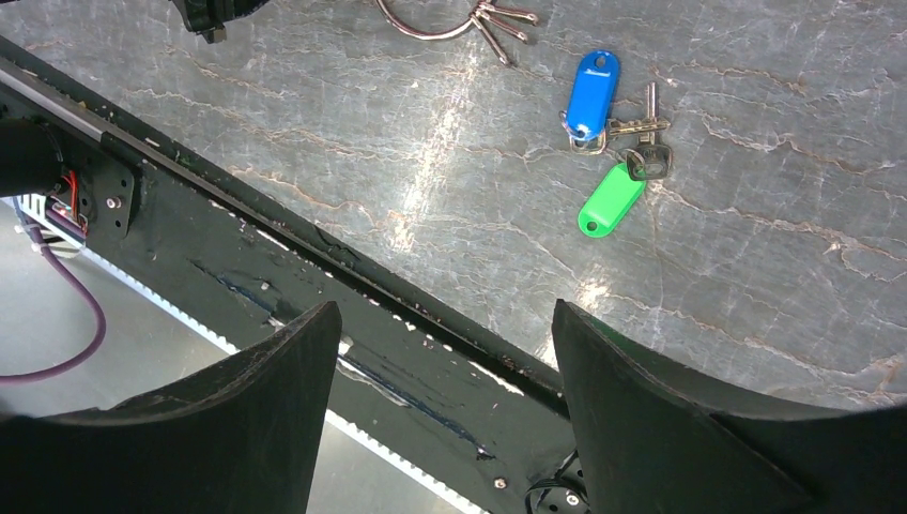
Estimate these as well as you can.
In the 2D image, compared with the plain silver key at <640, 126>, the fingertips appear lower.
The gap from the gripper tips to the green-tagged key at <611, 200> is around 0.160 meters.
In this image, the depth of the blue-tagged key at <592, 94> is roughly 0.254 meters.
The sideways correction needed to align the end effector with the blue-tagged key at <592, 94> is 0.081 meters right.
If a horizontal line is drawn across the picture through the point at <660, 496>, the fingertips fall above it.
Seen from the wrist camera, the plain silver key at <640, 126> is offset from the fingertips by 0.107 meters right.
